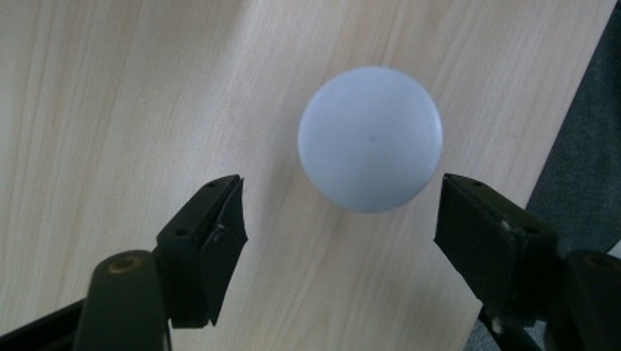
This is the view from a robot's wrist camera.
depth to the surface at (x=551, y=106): 0.142 m
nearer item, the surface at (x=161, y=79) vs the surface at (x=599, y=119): the surface at (x=161, y=79)
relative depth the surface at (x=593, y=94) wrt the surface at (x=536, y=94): 0.052 m
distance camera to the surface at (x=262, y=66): 0.137 m
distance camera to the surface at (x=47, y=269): 0.146 m
